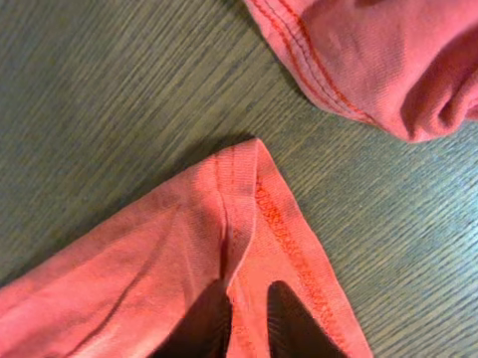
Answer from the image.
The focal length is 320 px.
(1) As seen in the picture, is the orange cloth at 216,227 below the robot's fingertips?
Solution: No.
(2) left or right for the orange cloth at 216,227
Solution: Left.
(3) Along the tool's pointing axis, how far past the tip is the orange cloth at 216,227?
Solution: 3.5 cm.
